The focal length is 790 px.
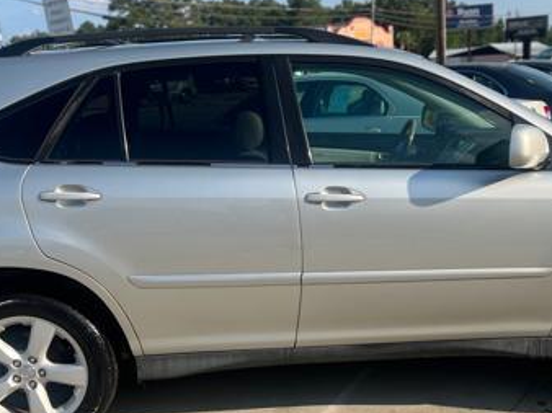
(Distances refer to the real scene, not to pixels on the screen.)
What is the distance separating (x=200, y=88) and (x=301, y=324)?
1.11 metres

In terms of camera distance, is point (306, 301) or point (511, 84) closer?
point (306, 301)

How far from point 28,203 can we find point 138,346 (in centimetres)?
76

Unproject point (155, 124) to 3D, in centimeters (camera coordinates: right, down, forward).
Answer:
(-51, -35, 344)

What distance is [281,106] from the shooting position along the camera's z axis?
136 inches

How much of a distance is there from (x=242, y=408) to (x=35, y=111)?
1.66 metres

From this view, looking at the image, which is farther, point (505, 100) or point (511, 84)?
point (511, 84)

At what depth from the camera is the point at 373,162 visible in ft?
11.1

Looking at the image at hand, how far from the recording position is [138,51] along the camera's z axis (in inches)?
140

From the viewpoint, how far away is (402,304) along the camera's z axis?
11.1 ft

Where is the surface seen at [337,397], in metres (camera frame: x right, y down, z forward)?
(0.30, 0.94, 3.82)

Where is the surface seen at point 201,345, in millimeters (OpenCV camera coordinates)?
(-326, 613, 3457)

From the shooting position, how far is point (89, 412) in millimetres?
3483

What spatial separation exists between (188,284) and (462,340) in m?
1.26

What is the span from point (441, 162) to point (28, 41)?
2021mm

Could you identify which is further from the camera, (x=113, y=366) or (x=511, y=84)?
(x=511, y=84)

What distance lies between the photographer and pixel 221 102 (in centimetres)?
347

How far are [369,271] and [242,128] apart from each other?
828mm

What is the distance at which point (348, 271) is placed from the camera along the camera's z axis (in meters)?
3.33

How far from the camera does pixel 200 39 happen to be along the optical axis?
3765 millimetres

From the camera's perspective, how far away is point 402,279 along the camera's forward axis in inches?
132
